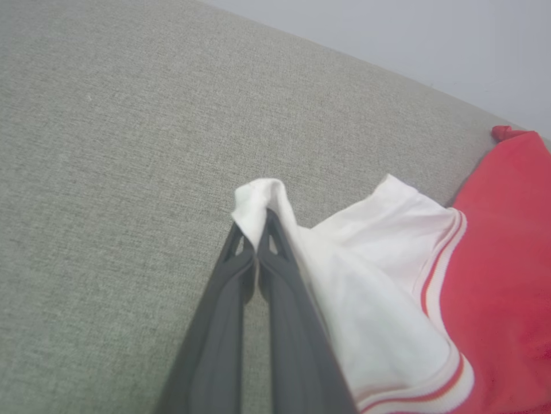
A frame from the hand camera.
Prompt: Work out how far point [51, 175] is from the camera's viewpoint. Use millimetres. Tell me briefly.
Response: Point [51, 175] has a depth from the camera of 147 mm.

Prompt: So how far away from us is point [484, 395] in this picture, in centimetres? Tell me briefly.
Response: The estimated depth of point [484, 395] from the camera is 16.3 cm.

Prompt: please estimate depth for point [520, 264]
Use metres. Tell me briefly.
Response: Point [520, 264] is at a depth of 0.230 m.

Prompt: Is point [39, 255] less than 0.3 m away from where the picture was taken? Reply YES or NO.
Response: YES

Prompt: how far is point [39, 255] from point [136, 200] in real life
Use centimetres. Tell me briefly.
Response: The segment joining point [136, 200] and point [39, 255] has a length of 5.1 cm.

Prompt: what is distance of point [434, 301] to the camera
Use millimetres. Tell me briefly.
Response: Point [434, 301] is at a depth of 190 mm.

